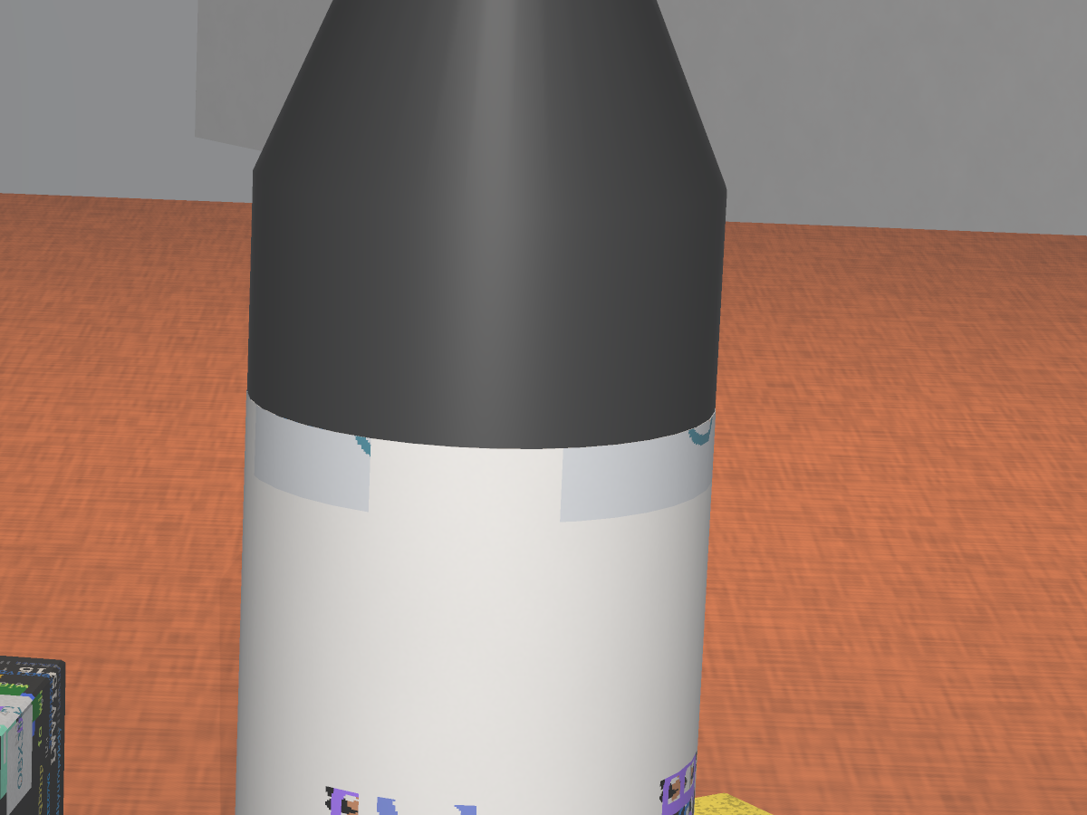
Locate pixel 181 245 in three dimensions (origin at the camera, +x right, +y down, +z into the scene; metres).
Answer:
(-0.158, -0.071, 1.605)

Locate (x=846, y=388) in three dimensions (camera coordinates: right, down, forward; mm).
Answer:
(112, -7, 1363)

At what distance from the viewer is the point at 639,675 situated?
57.9 cm

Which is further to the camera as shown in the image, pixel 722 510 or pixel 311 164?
pixel 722 510

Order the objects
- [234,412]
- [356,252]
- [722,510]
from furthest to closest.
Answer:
[234,412], [722,510], [356,252]

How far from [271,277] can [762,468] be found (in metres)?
0.664

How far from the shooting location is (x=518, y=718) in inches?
22.42

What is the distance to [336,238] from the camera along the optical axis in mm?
561

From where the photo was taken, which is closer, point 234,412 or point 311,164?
point 311,164

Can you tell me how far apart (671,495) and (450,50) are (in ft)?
0.258

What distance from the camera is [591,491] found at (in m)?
0.566

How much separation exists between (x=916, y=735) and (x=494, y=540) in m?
0.393

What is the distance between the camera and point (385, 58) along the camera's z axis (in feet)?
1.843

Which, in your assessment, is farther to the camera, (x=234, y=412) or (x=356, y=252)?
(x=234, y=412)

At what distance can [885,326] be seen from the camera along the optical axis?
1.490 metres

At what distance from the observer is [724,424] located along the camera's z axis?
1.293m

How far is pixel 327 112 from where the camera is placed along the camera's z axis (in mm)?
566

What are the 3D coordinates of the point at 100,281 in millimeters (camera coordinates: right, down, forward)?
(-183, -52, 1513)

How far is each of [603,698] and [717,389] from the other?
0.780 m

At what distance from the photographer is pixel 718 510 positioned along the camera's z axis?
116.7 cm

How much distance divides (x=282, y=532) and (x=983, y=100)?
4.411 metres

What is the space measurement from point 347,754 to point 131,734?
34.2cm

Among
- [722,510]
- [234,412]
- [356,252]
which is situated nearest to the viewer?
[356,252]
